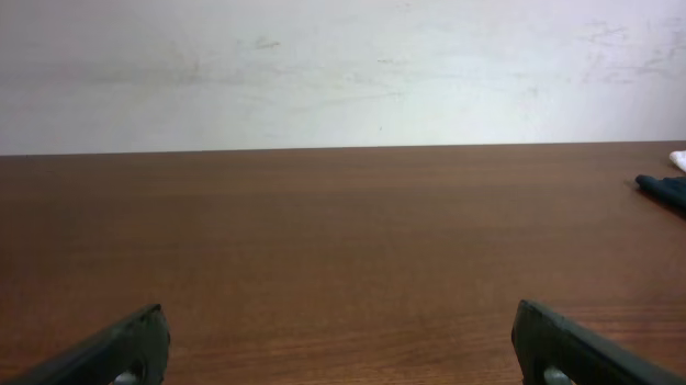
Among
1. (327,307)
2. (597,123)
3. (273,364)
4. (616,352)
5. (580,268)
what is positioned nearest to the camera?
(616,352)

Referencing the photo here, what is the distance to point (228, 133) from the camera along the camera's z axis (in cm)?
60.7

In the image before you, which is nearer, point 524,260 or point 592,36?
point 524,260

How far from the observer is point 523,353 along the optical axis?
3.56 inches

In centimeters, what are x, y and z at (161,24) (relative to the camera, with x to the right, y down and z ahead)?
(-26.5, -24.6, 51.9)

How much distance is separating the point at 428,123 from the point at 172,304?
1.611 feet

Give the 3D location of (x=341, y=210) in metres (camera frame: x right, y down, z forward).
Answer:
(-0.002, 0.023, 0.460)

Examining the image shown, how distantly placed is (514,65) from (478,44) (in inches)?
3.06

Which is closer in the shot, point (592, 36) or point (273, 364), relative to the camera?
point (273, 364)

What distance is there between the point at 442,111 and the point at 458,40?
0.116 metres

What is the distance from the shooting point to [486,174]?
551mm

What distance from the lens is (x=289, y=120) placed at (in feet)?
1.989

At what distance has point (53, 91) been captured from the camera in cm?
54.8

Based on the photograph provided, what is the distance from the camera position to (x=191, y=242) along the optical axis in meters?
0.396

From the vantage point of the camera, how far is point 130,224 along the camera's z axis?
1.391ft

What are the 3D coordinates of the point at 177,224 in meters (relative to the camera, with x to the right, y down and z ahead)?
(-0.198, 0.038, 0.425)

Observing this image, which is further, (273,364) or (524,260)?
(524,260)

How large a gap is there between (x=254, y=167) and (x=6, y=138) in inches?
16.15

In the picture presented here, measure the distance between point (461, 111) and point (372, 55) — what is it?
188 millimetres

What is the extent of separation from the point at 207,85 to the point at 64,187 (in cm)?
25.2

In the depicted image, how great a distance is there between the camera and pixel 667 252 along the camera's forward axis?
0.390m

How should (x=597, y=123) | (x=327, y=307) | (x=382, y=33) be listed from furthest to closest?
(x=597, y=123)
(x=382, y=33)
(x=327, y=307)

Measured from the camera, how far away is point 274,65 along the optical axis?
56.2 cm
